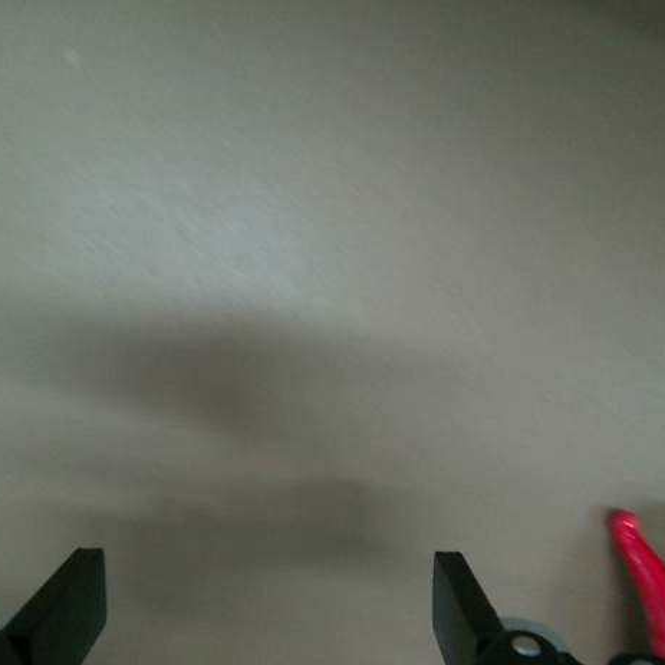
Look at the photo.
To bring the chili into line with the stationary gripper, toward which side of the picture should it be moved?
left

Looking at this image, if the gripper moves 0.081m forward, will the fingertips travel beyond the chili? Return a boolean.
true

